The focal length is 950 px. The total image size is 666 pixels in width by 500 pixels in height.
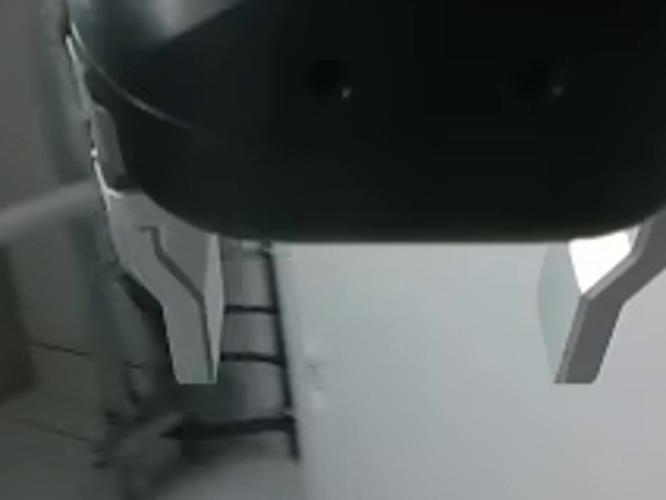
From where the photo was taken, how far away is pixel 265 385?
200.9cm

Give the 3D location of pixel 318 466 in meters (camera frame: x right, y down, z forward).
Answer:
(-0.026, 0.396, 1.720)

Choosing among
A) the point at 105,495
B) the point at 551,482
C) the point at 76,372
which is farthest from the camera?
the point at 76,372

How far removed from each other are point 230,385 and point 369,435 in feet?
1.729

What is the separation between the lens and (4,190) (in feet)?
7.770

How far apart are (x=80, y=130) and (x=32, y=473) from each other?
82.0 cm

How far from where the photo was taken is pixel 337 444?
1678mm

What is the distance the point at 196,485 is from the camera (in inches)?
78.25

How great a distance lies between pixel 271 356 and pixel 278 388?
0.074 metres

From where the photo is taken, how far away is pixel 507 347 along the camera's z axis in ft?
4.660

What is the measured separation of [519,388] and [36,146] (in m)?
1.353

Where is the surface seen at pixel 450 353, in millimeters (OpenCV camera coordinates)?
(184, 162, 1483)

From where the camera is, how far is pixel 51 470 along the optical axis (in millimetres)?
2109

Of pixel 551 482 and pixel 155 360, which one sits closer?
pixel 551 482

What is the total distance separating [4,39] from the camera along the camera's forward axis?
220.0cm

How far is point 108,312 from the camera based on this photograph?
1838 millimetres

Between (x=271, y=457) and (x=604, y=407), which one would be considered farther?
(x=271, y=457)

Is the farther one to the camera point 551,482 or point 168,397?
point 168,397

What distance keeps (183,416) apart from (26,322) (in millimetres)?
694

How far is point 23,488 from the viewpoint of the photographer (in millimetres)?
2037

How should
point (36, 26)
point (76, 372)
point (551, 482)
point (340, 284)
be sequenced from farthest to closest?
point (76, 372) > point (36, 26) > point (340, 284) > point (551, 482)

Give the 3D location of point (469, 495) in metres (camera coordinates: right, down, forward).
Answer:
(0.224, 0.401, 1.542)

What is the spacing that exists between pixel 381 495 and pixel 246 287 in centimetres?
54.0
